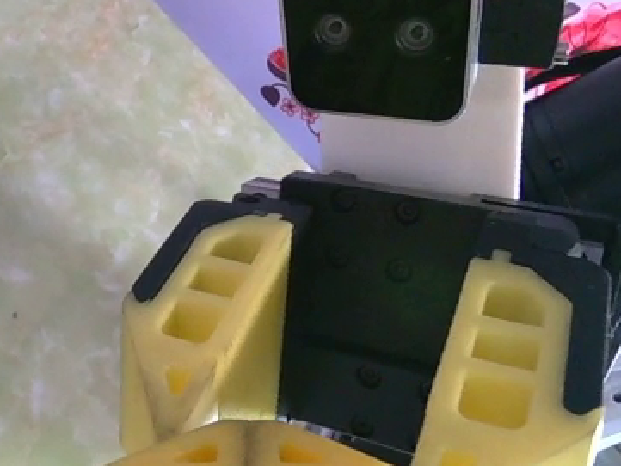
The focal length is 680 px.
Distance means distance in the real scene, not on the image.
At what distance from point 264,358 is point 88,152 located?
1.163ft

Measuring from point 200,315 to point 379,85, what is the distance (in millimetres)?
65

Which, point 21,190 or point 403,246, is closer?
point 403,246

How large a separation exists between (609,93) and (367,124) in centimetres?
9.2

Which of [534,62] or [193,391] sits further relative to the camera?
[534,62]

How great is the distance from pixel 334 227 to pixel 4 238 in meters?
0.281

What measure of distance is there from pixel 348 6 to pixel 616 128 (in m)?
0.113

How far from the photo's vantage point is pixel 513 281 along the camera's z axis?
13.9 cm

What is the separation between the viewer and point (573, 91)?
0.228 meters

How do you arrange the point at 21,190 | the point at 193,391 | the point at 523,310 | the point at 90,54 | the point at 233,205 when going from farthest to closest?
the point at 90,54 → the point at 21,190 → the point at 233,205 → the point at 523,310 → the point at 193,391

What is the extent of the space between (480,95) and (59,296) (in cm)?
30.4

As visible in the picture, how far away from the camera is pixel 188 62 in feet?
1.980

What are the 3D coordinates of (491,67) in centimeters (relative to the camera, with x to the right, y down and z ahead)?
(4.0, -3.7, 15.5)

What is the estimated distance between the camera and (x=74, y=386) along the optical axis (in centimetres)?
37.0

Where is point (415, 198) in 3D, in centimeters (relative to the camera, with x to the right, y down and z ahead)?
(2.4, -0.8, 16.3)

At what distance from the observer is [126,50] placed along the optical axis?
54.8 centimetres

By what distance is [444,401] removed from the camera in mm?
114

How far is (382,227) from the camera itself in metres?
0.166

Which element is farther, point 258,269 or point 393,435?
point 393,435

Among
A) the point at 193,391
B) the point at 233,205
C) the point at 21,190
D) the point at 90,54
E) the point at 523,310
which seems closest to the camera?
the point at 193,391

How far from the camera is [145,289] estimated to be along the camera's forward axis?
137 mm

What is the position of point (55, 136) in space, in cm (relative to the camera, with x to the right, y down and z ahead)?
(-17.5, -6.6, 44.6)

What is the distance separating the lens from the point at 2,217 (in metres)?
0.386
